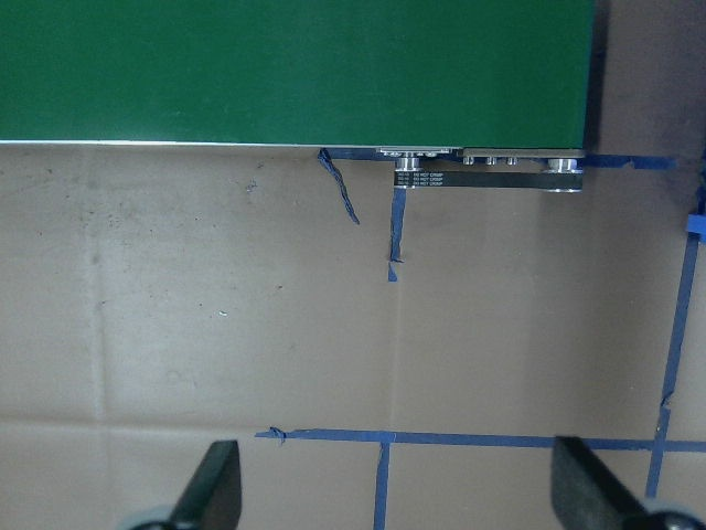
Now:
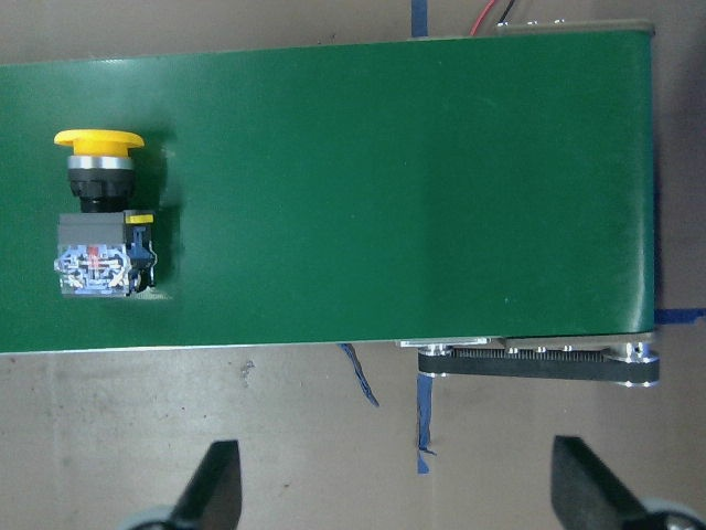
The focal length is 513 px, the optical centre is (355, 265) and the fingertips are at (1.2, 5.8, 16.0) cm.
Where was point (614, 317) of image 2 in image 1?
[551, 131]
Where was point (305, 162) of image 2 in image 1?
out of view
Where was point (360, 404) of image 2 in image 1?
[343, 221]
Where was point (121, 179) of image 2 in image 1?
out of view
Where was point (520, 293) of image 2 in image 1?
[474, 99]
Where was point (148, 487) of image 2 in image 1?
[164, 284]
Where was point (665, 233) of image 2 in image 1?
[607, 89]
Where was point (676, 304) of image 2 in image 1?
[609, 150]
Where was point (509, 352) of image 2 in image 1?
[466, 163]
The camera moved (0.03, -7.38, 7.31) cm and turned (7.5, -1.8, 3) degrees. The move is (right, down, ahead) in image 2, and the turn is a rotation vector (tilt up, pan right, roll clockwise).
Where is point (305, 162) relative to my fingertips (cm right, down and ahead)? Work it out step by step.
Match in image 1: out of view, so can't triangulate
Depth ≈ 26.6 cm
Right of the camera = (x - centre x) · depth / focal length = (305 - 355) · 26.6 / 513 = -2.6 cm
Down from the camera = (y - centre y) · depth / focal length = (162 - 265) · 26.6 / 513 = -5.3 cm
Offset = (right, down, depth) - fingertips = (-2.6, -5.3, 26.6) - (1.2, 5.8, 16.0) = (-3.8, -11.1, 10.6) cm
Between the fingers? no
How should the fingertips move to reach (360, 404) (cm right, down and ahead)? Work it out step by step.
Match in image 1: (343, 221)
Lens distortion: small
With the camera's turn undone = (343, 221) rotated by (-7.5, 1.8, -3) degrees = (359, 289)
Disparity in y = 289 - 404 = -115 px
Pixels from centre = 289 - 265 = 24 px
Depth = (focal length · move down - pixels from centre · move ahead) / disparity = (513 · (-7.38) - 24 · 7.31) / (-115) = (-3785.94 - 175.44) / (-115) = -3961.38 / (-115) = 34.4 cm
Right of the camera = (x - centre x) · depth / focal length = (360 - 355) · 34.4 / 513 = 0.3 cm
Down from the camera = (y - centre y) · depth / focal length = (404 - 265) · 34.4 / 513 = 9.3 cm
Offset = (right, down, depth) - fingertips = (0.3, 9.3, 34.4) - (1.2, 5.8, 16.0) = (-0.9, 3.5, 18.4) cm
Between the fingers? no
